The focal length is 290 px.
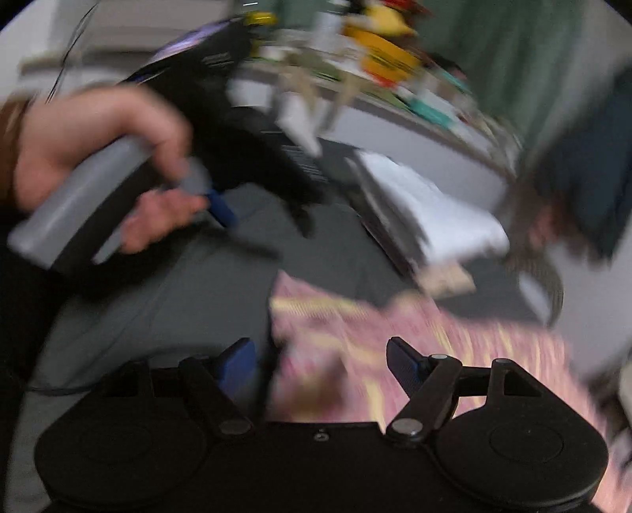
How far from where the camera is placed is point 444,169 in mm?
974

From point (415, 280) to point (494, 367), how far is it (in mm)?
330

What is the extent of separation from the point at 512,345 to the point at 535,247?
1.346 metres

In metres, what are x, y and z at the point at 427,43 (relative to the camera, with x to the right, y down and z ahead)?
(0.563, -1.236, 1.141)

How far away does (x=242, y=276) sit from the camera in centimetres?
30.7

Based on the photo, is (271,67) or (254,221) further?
(271,67)

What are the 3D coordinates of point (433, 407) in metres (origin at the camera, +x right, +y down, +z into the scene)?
(0.027, 0.032, 0.063)

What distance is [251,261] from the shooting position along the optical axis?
12.87 inches

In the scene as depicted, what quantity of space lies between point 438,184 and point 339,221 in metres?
0.746

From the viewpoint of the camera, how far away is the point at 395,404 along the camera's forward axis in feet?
0.744

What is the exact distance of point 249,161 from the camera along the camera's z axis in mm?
172

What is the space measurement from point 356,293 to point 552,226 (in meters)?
1.276

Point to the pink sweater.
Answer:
[415,343]

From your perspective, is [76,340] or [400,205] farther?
[400,205]

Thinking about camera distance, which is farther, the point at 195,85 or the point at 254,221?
the point at 254,221

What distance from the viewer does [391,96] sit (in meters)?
0.837

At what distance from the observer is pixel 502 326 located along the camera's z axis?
376 mm

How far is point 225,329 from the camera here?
25.2cm
